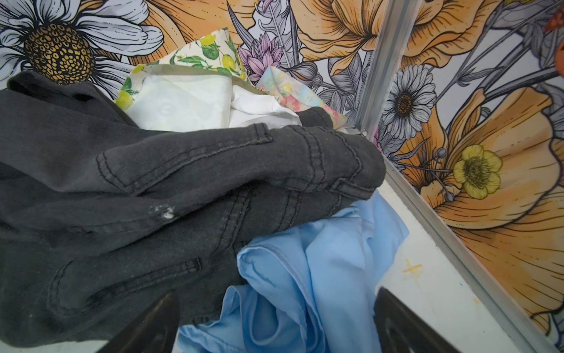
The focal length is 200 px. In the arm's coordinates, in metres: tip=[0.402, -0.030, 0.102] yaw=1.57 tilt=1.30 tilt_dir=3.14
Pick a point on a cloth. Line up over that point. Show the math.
Cloth: at (312, 270)
Spot straight below the gripper: (274, 330)
Gap right in the image ~ 0.023 m
Gap up in the image ~ 0.022 m
Image right, in the arm's axes = (cos(yaw), sin(yaw)) = (cos(1.57), sin(1.57)) = (0.001, 1.000)
Image up, in the arm's axes = (-sin(yaw), cos(yaw)) = (-1.000, 0.001)
Move = gap right * image right + gap up * image up = 0.023 * (0.001, 1.000) + 0.022 * (-1.000, 0.001) = (-0.022, 0.023) m
Target = tip + move = (0.402, -0.030) + (-0.022, 0.023) = (0.380, -0.007) m
Length of the move = sqrt((-0.022)**2 + 0.023**2) = 0.032 m
Lined up before moving (within 0.02 m)? 0.032 >= 0.02, so no
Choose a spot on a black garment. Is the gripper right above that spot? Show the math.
Black garment: at (132, 210)
Spot straight below the gripper: (274, 330)
Gap right in the image ~ -0.080 m
Gap up in the image ~ 0.039 m
Image right, in the arm's axes = (cos(yaw), sin(yaw)) = (cos(1.57), sin(1.57)) = (0.001, 1.000)
Image up, in the arm's axes = (-sin(yaw), cos(yaw)) = (-1.000, 0.001)
Move = gap right * image right + gap up * image up = -0.080 * (0.001, 1.000) + 0.039 * (-1.000, 0.001) = (-0.039, -0.080) m
Target = tip + move = (0.402, -0.030) + (-0.039, -0.080) = (0.363, -0.110) m
Length of the move = sqrt((-0.039)**2 + (-0.080)**2) = 0.089 m
Lined up (within 0.02 m)? 0.089 >= 0.02, so no
